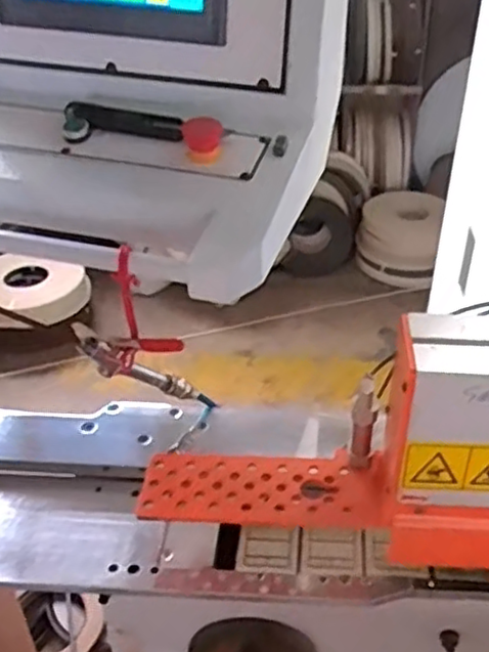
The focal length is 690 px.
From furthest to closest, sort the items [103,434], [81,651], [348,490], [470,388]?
1. [81,651]
2. [103,434]
3. [348,490]
4. [470,388]

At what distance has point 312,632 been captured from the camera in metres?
0.712

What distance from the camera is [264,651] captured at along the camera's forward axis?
67.3 cm

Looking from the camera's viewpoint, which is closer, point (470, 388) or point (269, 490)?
point (470, 388)

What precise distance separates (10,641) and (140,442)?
0.470m

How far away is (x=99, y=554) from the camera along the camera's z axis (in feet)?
2.264

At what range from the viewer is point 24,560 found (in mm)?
688

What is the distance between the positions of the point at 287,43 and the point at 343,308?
2.210 meters

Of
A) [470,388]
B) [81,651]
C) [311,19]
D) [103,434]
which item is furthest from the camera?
[81,651]

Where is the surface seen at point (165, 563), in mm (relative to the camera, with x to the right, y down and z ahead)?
(-77, 234, 683)

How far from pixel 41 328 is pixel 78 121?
200.1 cm

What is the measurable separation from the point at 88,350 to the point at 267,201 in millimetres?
224

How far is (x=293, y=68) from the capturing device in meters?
0.754

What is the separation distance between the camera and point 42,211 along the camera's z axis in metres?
0.839

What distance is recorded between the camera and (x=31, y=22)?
81.7cm

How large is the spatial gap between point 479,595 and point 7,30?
801 millimetres

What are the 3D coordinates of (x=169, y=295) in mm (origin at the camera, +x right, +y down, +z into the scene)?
(-298, -120, 2812)

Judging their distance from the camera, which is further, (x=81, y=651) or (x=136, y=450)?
(x=81, y=651)

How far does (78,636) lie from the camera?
1531mm

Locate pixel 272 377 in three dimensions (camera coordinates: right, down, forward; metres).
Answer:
(0.105, 0.189, 2.518)

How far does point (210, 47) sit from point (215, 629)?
2.019 ft

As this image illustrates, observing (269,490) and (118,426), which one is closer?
(269,490)

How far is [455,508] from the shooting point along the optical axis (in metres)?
0.587
